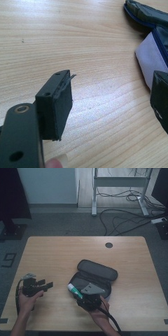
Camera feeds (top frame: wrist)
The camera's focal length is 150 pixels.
Question: camera distance: the surface at 105,150 less than the surface at 63,81? (yes/no)
Answer: No.

Question: So which is further, the surface at 143,139 or the surface at 128,40?
Answer: surface at 128,40

Question: Depth reading at the surface at 54,70? In centimetres, please. Roughly is fine.
Answer: 17

Question: From where the camera is, is the surface at 136,62 the more distant one compared to the surface at 0,83? (yes/no)
Answer: Yes.

Question: Any idea how far the surface at 143,139 is from the surface at 54,70? In centimetres, please. Roughly is fine.
Answer: 12

Question: Distance of the surface at 0,83 relative to the surface at 63,81? In centimetres, please. Roughly is fine.
Answer: 8

Question: Based on this photo, what's the distance between the surface at 136,62 and the surface at 128,40? In centimetres, please. Roughly is fine.
Answer: 5

